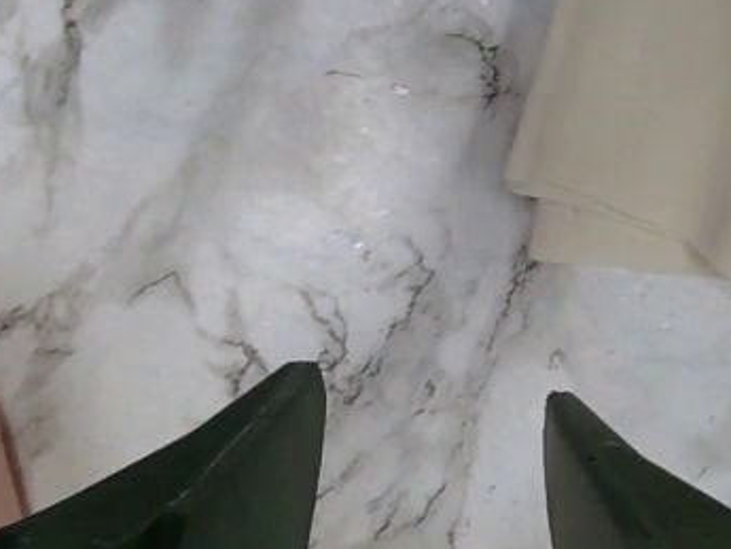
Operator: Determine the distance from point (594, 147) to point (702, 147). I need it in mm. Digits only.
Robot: 26
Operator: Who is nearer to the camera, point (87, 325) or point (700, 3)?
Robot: point (700, 3)
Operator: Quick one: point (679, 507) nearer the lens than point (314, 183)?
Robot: yes
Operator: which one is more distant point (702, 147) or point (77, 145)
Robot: point (77, 145)
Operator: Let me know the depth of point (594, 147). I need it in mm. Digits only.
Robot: 198
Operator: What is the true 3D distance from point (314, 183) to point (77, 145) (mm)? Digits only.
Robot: 62
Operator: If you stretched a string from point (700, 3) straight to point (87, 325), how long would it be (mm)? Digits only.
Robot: 180
